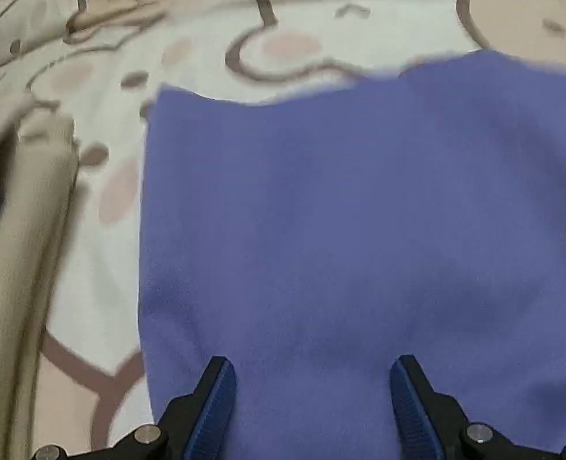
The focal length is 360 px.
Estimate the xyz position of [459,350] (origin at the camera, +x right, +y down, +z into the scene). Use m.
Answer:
(0.068, 0.045, 0.119)

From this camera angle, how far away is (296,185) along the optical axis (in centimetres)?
16.7

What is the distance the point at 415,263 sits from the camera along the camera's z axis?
0.14 m

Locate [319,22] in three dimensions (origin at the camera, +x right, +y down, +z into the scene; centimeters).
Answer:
(4.0, -26.0, 38.7)

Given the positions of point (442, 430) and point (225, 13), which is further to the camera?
point (225, 13)

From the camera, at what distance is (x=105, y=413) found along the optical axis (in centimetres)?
15.2

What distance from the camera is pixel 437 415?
8.0 cm

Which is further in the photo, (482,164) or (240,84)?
(240,84)

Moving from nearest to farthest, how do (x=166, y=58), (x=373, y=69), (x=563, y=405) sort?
(x=563, y=405) → (x=373, y=69) → (x=166, y=58)

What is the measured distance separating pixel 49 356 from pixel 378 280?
19.7 centimetres

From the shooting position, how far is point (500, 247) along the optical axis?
0.433 feet

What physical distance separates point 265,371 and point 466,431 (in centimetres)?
7.9

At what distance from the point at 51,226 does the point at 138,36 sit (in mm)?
341

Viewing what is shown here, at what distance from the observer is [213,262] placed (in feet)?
0.50

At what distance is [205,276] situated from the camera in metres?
0.15

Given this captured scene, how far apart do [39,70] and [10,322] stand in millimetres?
441

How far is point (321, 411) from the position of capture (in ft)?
0.38

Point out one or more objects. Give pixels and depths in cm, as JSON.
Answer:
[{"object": "patterned bedspread", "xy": [210, 29], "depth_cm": 41.7}, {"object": "purple garment", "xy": [428, 255], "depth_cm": 13.6}]
